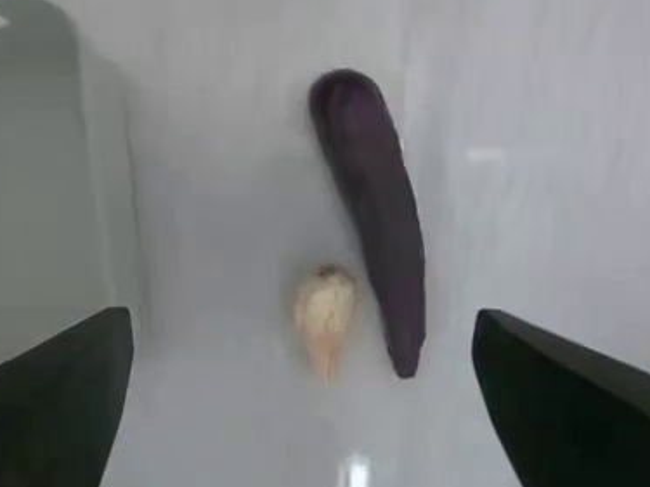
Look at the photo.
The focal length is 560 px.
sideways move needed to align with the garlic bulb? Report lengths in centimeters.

2.6 to the right

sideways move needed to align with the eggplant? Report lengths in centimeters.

4.9 to the right

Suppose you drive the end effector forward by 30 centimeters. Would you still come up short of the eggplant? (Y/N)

N

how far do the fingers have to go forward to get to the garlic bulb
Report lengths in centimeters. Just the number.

15.4

